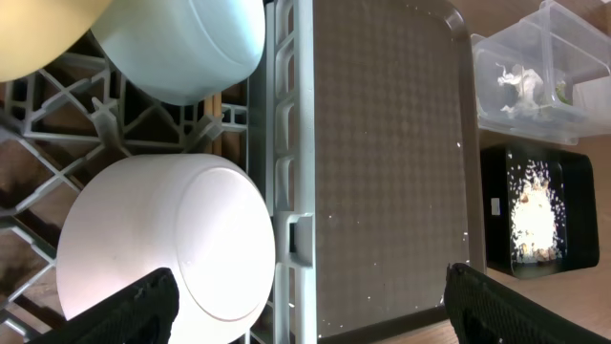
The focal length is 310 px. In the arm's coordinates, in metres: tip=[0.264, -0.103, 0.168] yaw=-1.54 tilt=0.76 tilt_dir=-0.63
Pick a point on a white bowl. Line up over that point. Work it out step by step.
White bowl: pixel (168, 211)
Going straight down, the gripper lands at: (234, 253)
Offset right in the image ≈ -0.033 m
Offset up in the image ≈ 0.021 m
Image right, in the arm's axes = (cos(yaw), sin(yaw)) = (cos(-1.54), sin(-1.54)) = (0.031, -1.000)
Image up, in the arm's axes = (-sin(yaw), cos(yaw)) = (1.000, 0.031)
Move = offset right · image right + offset up · image up = -0.033 · (0.031, -1.000) + 0.021 · (1.000, 0.031) = (0.020, 0.034) m
New position = tip + move = (0.264, -0.103) + (0.020, 0.034) = (0.284, -0.069) m
Distance to move = √(0.020² + 0.034²) = 0.039 m
Lined up already (within 0.02 m)? 0.039 ≥ 0.02, so no
